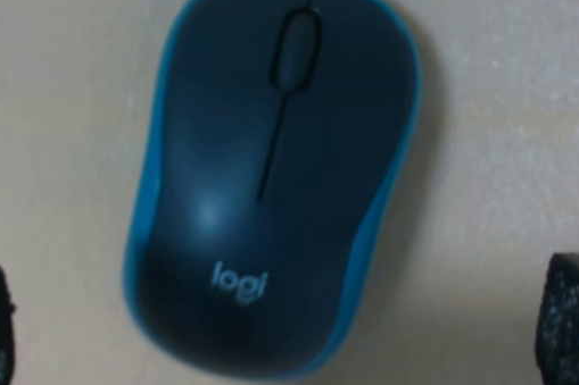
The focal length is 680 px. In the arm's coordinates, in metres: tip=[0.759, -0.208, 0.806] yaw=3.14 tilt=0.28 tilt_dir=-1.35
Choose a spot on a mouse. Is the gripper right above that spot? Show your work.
Mouse: at (272, 174)
Where the gripper would land: (276, 265)
Offset right in the picture ≈ -0.001 m
Offset up in the picture ≈ 0.020 m
Picture right, in the arm's axes = (cos(yaw), sin(yaw)) = (cos(3.14), sin(3.14)) = (-1.000, 0.002)
Picture up, in the arm's axes = (-sin(yaw), cos(yaw)) = (-0.002, -1.000)
Move = offset right × picture right + offset up × picture up = -0.001 × (-1.000, 0.002) + 0.020 × (-0.002, -1.000) = (0.001, -0.020) m
Goal = tip + move = (0.759, -0.208) + (0.001, -0.020) = (0.760, -0.228) m
Distance to move = √(0.001² + (-0.020)²) = 0.02002 m
Lined up (within 0.02 m)? 0.02002 ≥ 0.02, so no
